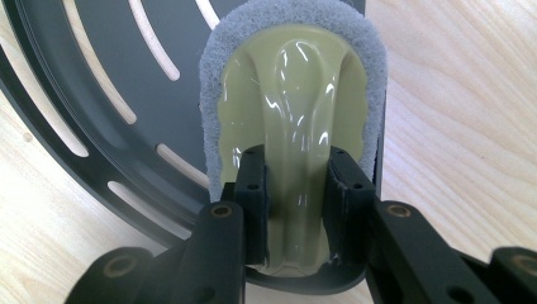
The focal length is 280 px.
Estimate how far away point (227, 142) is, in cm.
11.3
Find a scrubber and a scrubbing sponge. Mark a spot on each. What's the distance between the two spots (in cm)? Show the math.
Scrubber: pixel (293, 62), depth ~ 9.0 cm
Scrubbing sponge: pixel (261, 14), depth ~ 9.5 cm
Difference across the image ~ 2.1 cm
Depth difference = 9.5 - 9.0 = 0.5 cm
Total distance = sqrt(difference across the image**2 + depth difference**2) = sqrt(2.1**2 + 0.5**2) = 2.2 cm
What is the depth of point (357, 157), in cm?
12.1
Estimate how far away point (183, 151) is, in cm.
18.2
